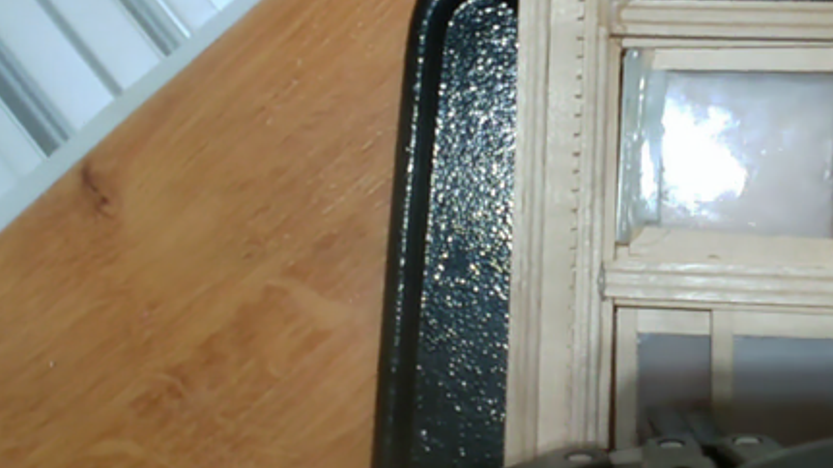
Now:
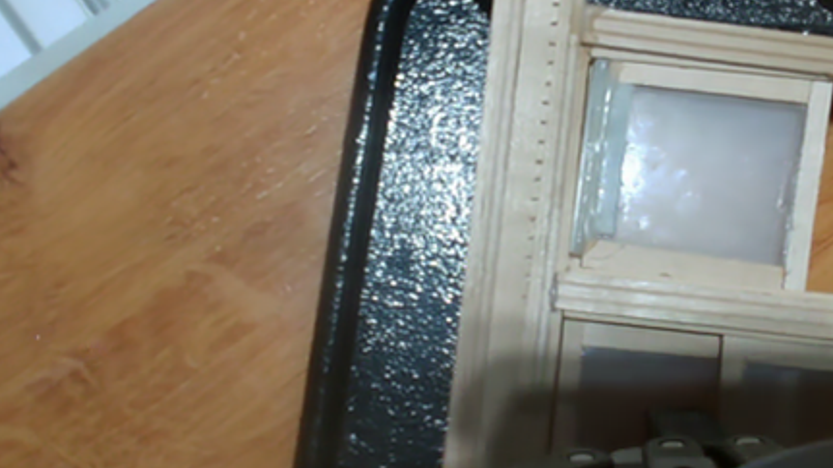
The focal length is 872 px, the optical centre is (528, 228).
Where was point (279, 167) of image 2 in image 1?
[340, 182]
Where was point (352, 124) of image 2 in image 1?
[402, 135]
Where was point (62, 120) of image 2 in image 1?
[145, 156]
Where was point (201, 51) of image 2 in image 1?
[263, 80]
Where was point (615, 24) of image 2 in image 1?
[643, 12]
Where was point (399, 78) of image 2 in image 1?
[442, 87]
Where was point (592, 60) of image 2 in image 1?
[624, 51]
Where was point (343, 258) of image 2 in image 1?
[401, 263]
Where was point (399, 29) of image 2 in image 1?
[438, 41]
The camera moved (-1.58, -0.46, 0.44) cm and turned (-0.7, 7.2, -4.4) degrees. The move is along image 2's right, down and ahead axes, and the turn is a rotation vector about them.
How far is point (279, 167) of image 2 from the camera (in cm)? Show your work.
In image 1: (340, 182)
Lens distortion: small
Without the rotation = (340, 182) rotated by (0.7, -7.2, 4.4) degrees = (226, 150)
Parallax in x = 226 - 279 = -53 px
Pixels from centre = 226 - 528 = -302 px
Depth = (focal length * move right - pixels from centre * move ahead) / parallax = (872 * (-1.58) - (-302) * 0.44) / (-53) = (-1377.76 - (-132.88)) / (-53) = -1244.88 / (-53) = 23.5 cm
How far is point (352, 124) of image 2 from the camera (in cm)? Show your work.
In image 1: (402, 135)
Lens distortion: small
Without the rotation = (402, 135) rotated by (0.7, -7.2, 4.4) degrees = (296, 108)
Parallax in x = 296 - 352 = -56 px
Pixels from centre = 296 - 528 = -232 px
Depth = (focal length * move right - pixels from centre * move ahead) / parallax = (872 * (-1.58) - (-232) * 0.44) / (-56) = (-1377.76 - (-102.08)) / (-56) = -1275.68 / (-56) = 22.8 cm
